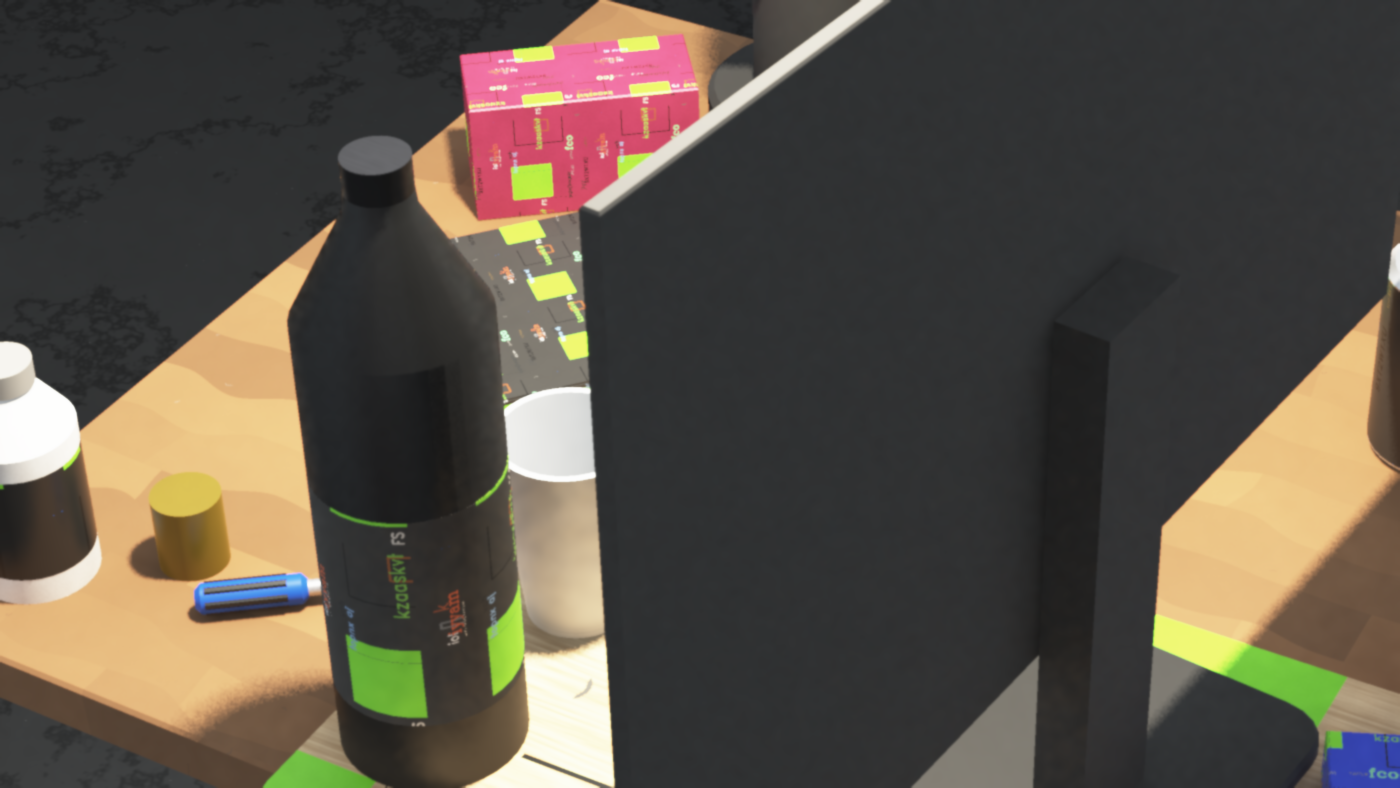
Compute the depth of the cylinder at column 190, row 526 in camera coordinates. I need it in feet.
Approx. 5.0 ft
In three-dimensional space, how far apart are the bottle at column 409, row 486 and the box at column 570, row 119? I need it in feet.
Approx. 1.6 ft
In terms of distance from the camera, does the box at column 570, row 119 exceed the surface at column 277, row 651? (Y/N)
Y
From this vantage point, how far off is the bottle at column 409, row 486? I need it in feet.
Approx. 4.4 ft
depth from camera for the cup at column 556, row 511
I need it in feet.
Approx. 4.8 ft
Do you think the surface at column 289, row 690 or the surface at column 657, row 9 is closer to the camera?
The surface at column 289, row 690
